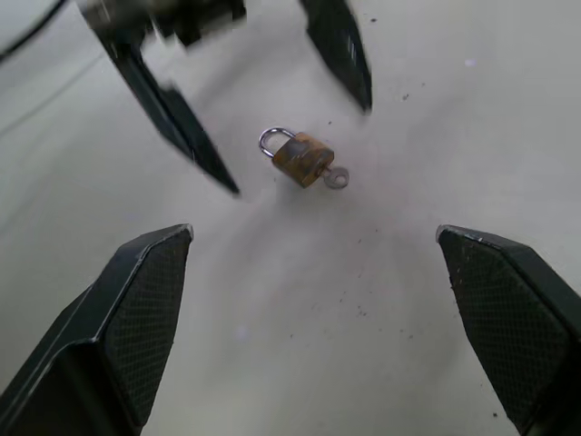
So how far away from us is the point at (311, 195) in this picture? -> 16.9 cm
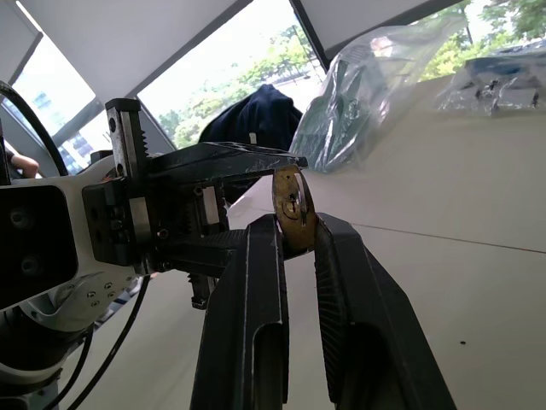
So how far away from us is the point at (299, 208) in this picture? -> 9.6 cm
